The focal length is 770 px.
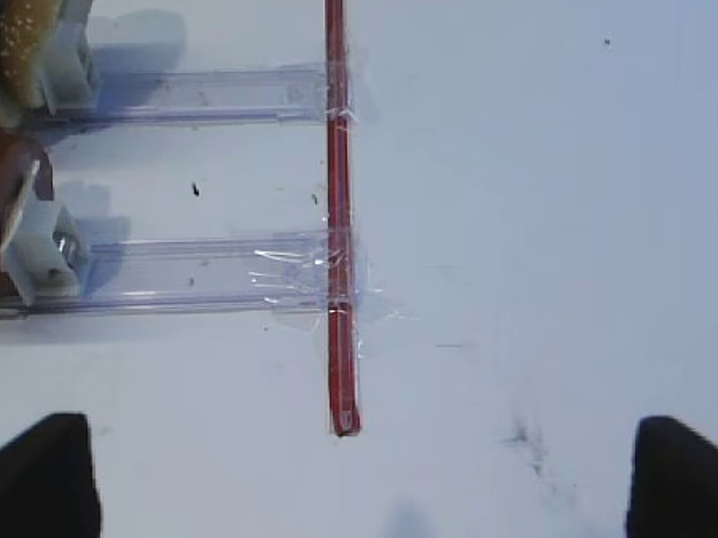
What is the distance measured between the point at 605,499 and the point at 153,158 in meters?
0.256

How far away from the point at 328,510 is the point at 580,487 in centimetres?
9.2

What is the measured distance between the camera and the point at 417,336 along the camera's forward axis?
12.78 inches

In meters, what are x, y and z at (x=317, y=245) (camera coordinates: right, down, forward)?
(-0.019, -0.011, 0.352)

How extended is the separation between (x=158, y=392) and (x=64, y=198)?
0.387 feet

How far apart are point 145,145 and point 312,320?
0.442ft

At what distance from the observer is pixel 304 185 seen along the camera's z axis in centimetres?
37.3

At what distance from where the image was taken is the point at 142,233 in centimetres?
35.8

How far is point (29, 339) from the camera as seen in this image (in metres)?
0.326

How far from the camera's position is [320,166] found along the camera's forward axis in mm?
380

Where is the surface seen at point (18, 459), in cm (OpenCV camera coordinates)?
(-4.3, 2.4, 10.0)

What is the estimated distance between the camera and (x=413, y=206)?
1.198 ft

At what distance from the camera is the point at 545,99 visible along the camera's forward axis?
0.405m

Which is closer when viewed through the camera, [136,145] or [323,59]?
[136,145]

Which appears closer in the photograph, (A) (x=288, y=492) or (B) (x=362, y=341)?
(A) (x=288, y=492)

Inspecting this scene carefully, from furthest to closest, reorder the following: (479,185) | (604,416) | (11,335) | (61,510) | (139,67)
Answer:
(139,67)
(479,185)
(11,335)
(604,416)
(61,510)

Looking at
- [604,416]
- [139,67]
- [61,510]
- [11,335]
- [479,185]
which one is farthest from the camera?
[139,67]

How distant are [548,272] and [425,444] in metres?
0.098

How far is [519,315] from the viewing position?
1.080 ft

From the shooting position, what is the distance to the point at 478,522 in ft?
0.920

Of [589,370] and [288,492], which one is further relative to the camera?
[589,370]

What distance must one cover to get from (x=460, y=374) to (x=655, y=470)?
8.11 inches

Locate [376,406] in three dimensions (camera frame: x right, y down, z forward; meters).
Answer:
(0.007, 0.054, 0.306)
